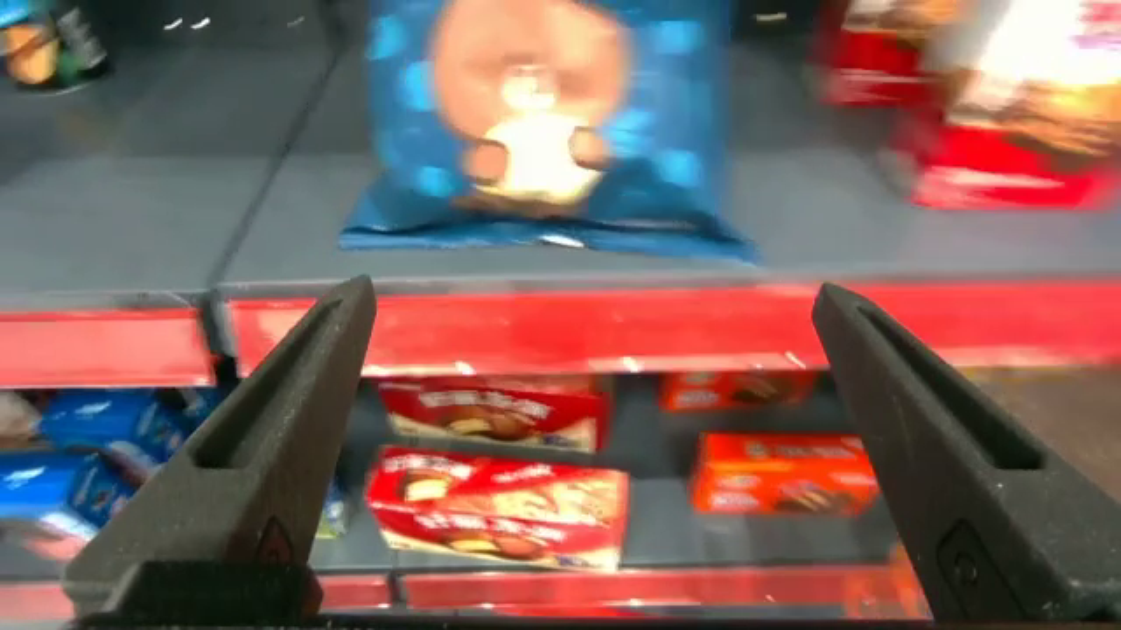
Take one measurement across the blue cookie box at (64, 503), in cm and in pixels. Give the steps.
Real span ≈ 7.9 cm
Opposite edges: (62, 534), (68, 454)
Span in the image = √((68 - 62)² + (534 - 454)²) = 80 px
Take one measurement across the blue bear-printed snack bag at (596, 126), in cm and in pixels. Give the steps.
Real span ≈ 16.5 cm
Opposite edges: (374, 119), (722, 130)
Span in the image = √((722 - 374)² + (130 - 119)²) = 348 px
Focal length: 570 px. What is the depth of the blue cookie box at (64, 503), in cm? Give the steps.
Depth = focal length × real span / span in the image = 570 × 7.9 / 80 = 56.3 cm
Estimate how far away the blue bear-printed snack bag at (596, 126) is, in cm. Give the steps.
Depth = focal length × real span / span in the image = 570 × 16.5 / 348 = 27.0 cm
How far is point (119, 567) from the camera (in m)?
0.061
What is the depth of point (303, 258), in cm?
29.6
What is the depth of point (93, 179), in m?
0.345
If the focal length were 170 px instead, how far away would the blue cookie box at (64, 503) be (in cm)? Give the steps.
Depth = focal length × real span / span in the image = 170 × 7.9 / 80 = 16.8 cm
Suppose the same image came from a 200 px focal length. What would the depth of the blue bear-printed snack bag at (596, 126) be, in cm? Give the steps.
Depth = focal length × real span / span in the image = 200 × 16.5 / 348 = 9.5 cm
